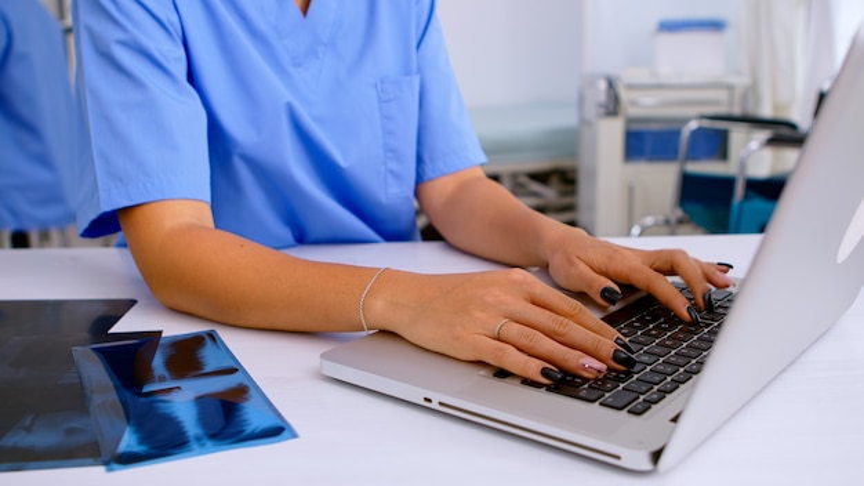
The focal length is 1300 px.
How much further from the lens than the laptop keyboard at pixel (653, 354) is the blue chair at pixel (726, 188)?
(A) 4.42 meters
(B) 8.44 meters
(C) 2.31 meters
C
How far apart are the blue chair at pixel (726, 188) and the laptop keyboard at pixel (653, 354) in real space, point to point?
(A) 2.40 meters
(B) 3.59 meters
A
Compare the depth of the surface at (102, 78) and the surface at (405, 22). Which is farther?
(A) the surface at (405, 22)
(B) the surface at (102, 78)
A
